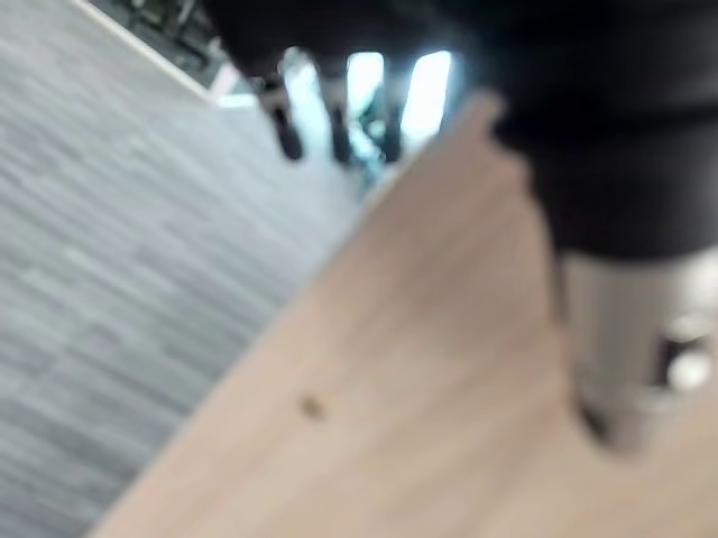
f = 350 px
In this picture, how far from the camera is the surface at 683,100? 47 mm
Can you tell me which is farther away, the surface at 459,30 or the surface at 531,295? the surface at 531,295
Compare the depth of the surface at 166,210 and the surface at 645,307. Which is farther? the surface at 166,210
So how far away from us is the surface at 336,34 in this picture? 82 mm
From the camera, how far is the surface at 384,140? 145 mm
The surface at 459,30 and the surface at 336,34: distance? 39 mm
